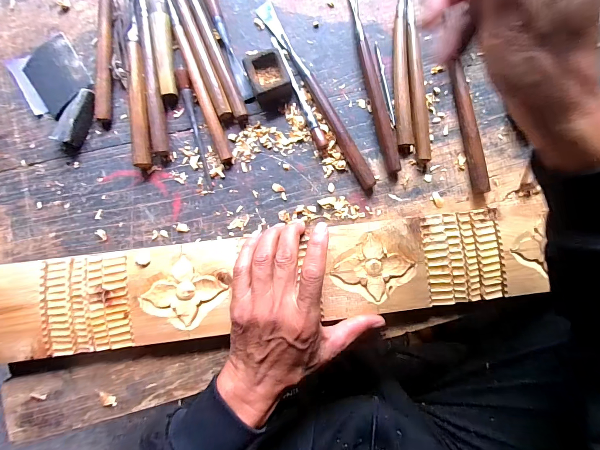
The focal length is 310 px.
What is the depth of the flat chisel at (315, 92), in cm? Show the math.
Edge pixels: (260, 6), (372, 192)
Actual span ≈ 26.1 cm
Apparent span = √((372 − 260)² + (192 − 6)²) = 217 px
Distance from the camera = focal length × actual span / apparent span = 310 × 26.1 / 217 = 37.3 cm
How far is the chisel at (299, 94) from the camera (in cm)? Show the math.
Edge pixels: (274, 37), (323, 152)
Actual span ≈ 15.1 cm
Apparent span = √((323 − 274)² + (152 − 37)²) = 125 px
Distance from the camera = focal length × actual span / apparent span = 310 × 15.1 / 125 = 37.4 cm
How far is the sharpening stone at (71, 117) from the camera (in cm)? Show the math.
Edge pixels: (89, 88), (64, 148)
Actual span ≈ 7.5 cm
Apparent span = √((89 − 64)² + (148 − 88)²) = 65 px
Distance from the camera = focal length × actual span / apparent span = 310 × 7.5 / 65 = 35.8 cm
